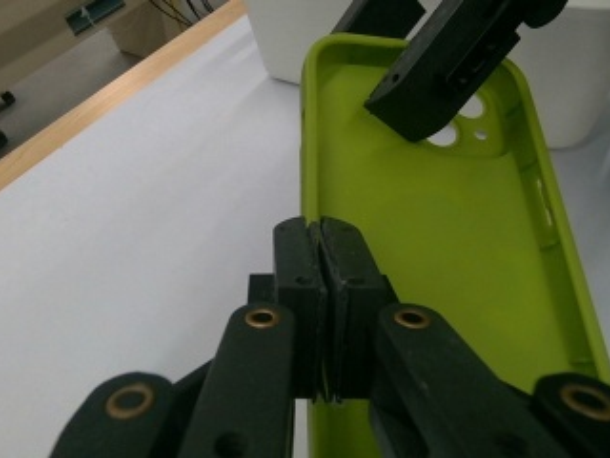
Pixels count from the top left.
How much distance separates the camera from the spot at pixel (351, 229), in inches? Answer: ~3.7 inches
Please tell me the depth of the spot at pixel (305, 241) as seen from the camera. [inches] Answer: ~3.5 inches
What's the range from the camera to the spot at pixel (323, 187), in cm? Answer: ~11.0 centimeters
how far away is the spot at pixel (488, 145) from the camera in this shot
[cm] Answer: ~12.8 centimeters
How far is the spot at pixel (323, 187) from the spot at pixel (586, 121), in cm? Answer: ~22.4 centimeters
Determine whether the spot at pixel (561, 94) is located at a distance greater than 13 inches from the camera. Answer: no
